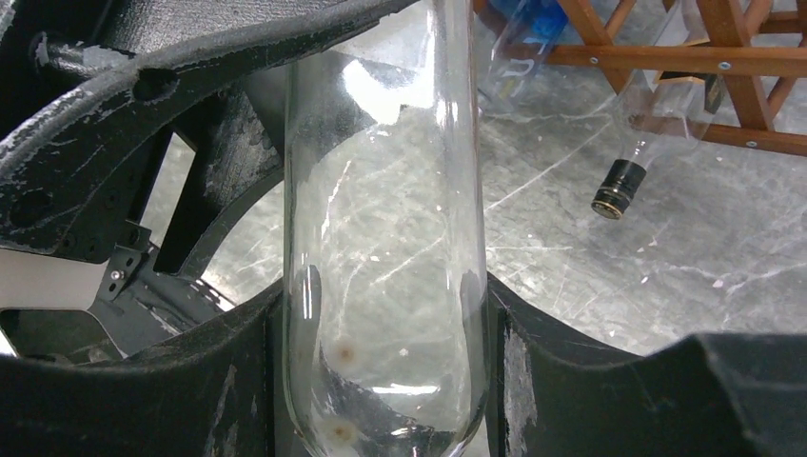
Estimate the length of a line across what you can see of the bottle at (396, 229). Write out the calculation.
Actual size ~ 5.4 cm
Opposite edges: (286, 233), (483, 226)
Size in the image = sqrt((483 - 286)**2 + (233 - 226)**2) = 197 px
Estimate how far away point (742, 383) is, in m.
0.03
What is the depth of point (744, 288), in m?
0.43
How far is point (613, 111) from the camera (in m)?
0.45
